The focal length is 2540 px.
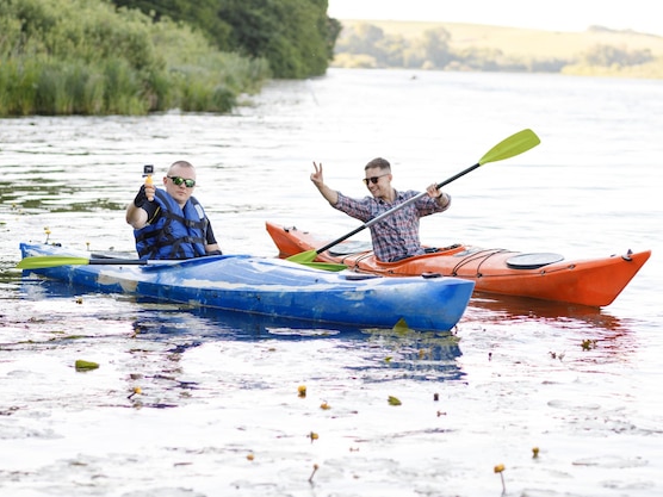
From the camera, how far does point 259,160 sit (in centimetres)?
4147

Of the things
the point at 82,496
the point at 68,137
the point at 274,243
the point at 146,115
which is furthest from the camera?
the point at 146,115

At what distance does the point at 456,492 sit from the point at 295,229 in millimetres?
12654

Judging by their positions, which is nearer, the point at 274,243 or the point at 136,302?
the point at 136,302

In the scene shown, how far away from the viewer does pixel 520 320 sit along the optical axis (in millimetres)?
16532

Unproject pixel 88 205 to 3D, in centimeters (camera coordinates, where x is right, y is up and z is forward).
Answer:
(-266, 47, 2776)

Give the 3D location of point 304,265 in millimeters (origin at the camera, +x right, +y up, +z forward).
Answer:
(-179, -111, 16875)

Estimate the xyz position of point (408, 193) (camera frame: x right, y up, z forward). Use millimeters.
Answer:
(557, 397, 18360)

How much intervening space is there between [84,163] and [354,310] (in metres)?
22.2

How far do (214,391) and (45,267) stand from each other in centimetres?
670

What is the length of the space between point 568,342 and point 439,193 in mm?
2942

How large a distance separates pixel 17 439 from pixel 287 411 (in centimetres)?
151

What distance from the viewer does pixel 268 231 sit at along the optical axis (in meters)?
22.0

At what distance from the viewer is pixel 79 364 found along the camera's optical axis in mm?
12960

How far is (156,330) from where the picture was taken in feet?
49.6

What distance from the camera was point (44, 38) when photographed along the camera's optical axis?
58809mm

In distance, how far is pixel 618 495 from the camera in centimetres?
932

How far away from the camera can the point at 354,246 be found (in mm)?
20406

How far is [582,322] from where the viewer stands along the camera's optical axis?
1652cm

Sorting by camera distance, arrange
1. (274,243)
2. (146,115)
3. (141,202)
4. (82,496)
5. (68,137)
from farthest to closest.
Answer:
(146,115)
(68,137)
(274,243)
(141,202)
(82,496)

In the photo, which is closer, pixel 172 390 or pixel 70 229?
pixel 172 390

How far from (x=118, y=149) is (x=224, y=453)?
3206cm
